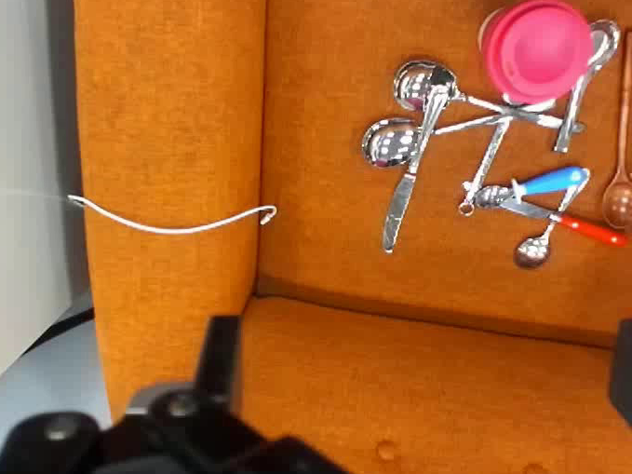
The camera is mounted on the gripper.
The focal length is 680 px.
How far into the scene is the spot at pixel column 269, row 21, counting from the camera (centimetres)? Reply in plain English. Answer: Along the camera's viewing axis, the spot at pixel column 269, row 21 is 85.2 centimeters out.
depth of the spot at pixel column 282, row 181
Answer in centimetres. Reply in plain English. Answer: The distance between the lens and the spot at pixel column 282, row 181 is 93.5 centimeters.
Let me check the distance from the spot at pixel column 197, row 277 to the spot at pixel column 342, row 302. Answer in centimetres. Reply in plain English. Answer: The spot at pixel column 197, row 277 and the spot at pixel column 342, row 302 sit about 23.8 centimeters from each other.
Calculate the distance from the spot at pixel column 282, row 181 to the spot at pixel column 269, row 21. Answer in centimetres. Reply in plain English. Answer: A string stretched from the spot at pixel column 282, row 181 to the spot at pixel column 269, row 21 would measure 20.7 centimeters.
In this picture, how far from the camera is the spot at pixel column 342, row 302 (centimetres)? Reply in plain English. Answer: The range from the camera to the spot at pixel column 342, row 302 is 99.2 centimeters.
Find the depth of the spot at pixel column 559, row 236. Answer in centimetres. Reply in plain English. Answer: From where the picture was taken, the spot at pixel column 559, row 236 is about 90.6 centimeters away.
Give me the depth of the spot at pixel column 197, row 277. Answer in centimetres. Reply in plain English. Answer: The distance from the camera to the spot at pixel column 197, row 277 comes out to 85.1 centimeters.
